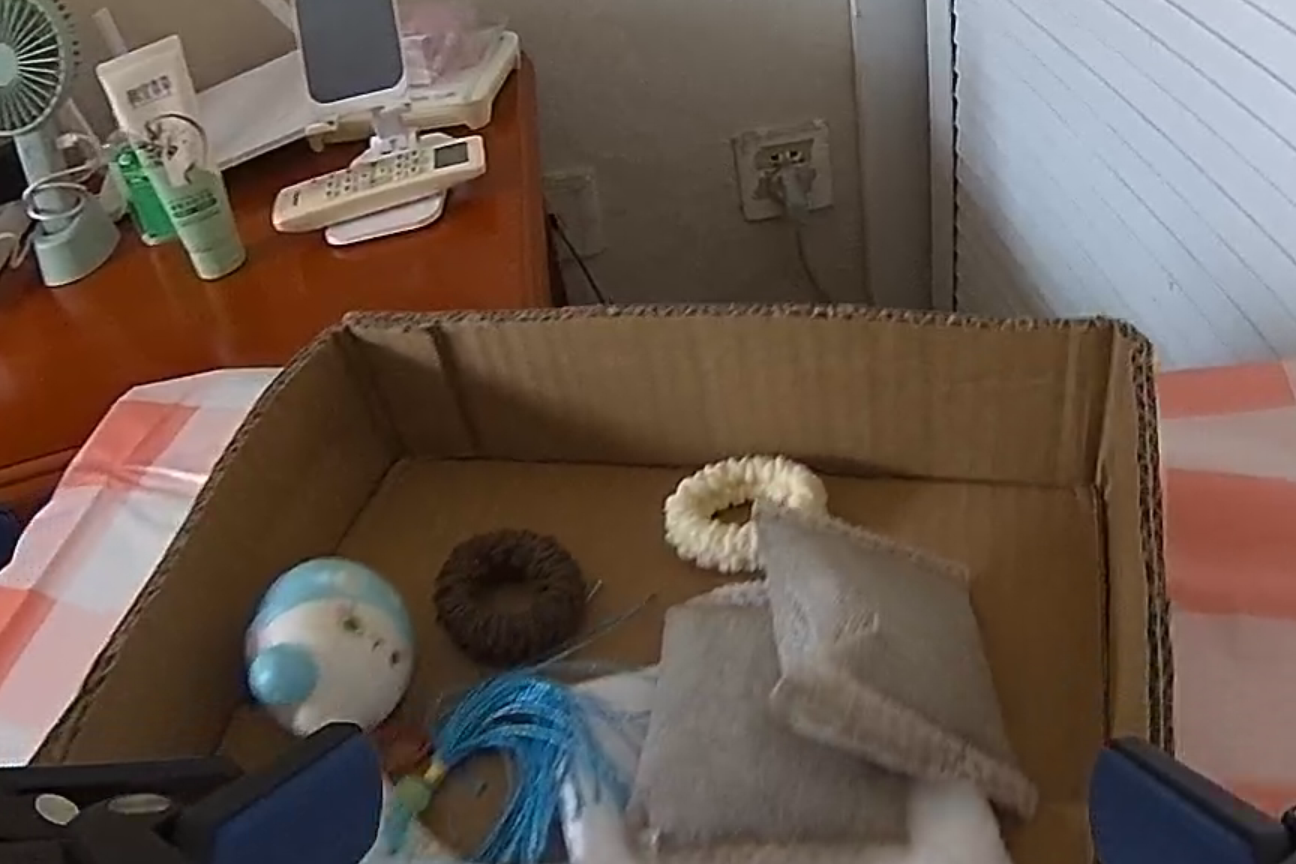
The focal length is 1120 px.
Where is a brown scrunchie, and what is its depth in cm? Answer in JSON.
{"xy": [509, 596], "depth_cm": 32.9}
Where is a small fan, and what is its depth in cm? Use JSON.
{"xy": [6, 56], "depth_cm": 58.9}
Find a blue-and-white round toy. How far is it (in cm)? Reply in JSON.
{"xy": [329, 633], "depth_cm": 27.4}
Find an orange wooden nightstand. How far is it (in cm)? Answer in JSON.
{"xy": [464, 236], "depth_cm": 63.5}
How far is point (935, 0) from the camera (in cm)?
84.6
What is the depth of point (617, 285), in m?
1.045
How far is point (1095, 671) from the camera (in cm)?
29.1
